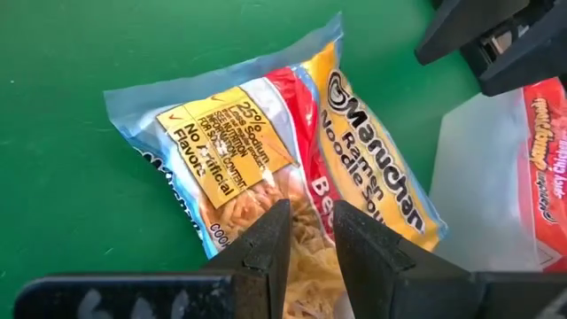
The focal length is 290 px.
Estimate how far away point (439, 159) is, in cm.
22.8
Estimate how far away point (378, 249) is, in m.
0.068
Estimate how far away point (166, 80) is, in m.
0.123
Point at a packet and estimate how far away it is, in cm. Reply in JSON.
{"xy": [259, 132], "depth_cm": 10.1}
